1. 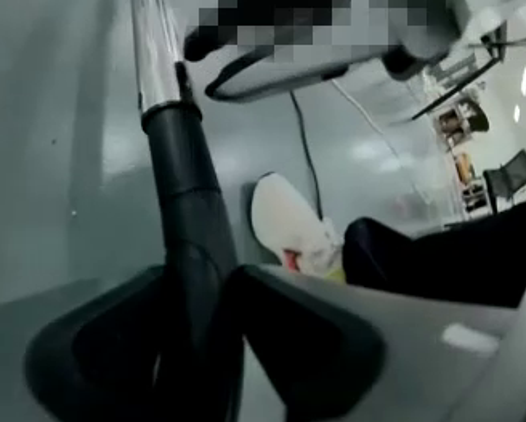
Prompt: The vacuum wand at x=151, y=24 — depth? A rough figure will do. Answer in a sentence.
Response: The vacuum wand at x=151, y=24 sits about 11 centimetres away.

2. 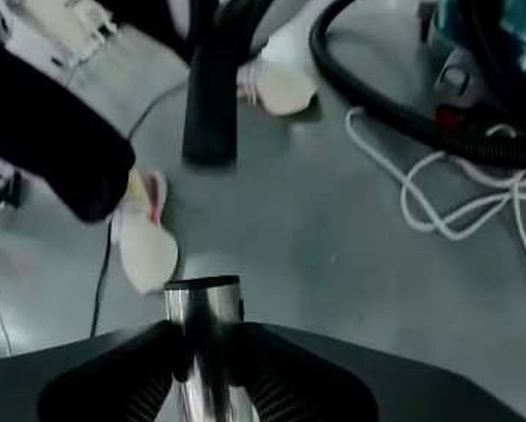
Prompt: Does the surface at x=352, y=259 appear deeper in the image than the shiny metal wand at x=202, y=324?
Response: Yes

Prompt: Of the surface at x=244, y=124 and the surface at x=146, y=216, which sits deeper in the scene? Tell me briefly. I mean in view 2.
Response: The surface at x=244, y=124, by depth.

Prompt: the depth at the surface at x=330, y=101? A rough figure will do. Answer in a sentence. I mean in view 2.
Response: Its depth is about 42 centimetres.

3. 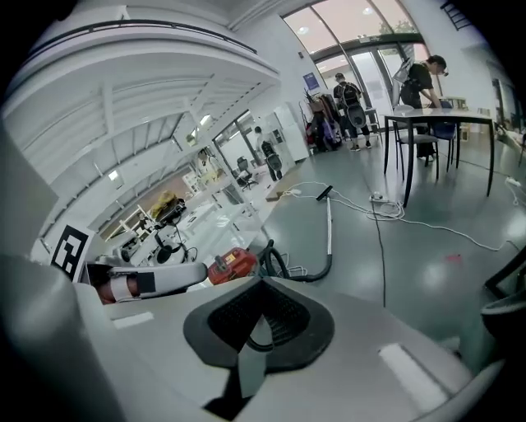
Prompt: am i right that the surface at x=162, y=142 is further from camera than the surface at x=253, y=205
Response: No

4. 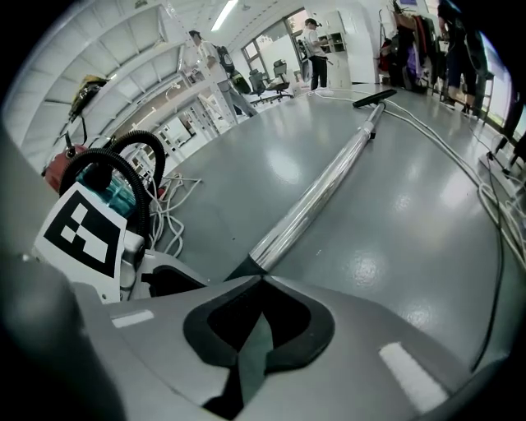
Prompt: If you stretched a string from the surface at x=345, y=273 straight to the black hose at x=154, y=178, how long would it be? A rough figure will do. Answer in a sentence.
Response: I'd say 57 centimetres.

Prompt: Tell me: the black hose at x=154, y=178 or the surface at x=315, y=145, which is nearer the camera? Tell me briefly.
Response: Looks like the surface at x=315, y=145.

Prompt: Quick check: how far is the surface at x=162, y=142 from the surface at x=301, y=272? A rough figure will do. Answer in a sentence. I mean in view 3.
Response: They're about 209 centimetres apart.

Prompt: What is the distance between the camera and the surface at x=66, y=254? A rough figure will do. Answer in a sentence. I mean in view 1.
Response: The surface at x=66, y=254 sits about 20 centimetres away.

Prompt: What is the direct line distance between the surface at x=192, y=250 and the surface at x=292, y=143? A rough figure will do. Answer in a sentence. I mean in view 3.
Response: I get 375 centimetres.

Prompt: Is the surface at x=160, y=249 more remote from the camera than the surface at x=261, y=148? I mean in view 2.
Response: No

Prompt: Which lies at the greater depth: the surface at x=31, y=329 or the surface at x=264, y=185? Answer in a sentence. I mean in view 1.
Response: The surface at x=264, y=185 is more distant.

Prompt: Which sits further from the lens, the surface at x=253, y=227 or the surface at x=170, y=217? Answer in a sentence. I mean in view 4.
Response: I'd go with the surface at x=170, y=217.

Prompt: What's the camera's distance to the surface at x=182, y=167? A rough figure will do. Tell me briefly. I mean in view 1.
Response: Maybe 11 centimetres.

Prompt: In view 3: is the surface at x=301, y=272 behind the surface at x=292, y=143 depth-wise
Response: No

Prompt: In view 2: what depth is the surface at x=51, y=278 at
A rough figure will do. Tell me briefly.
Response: About 39 centimetres.

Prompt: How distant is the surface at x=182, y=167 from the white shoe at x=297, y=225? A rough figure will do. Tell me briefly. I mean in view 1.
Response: Approximately 27 centimetres.

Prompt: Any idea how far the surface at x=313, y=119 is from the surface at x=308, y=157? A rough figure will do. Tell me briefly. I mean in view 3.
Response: approx 105 centimetres

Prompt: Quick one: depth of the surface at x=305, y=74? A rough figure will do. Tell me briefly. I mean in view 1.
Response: About 11 centimetres.

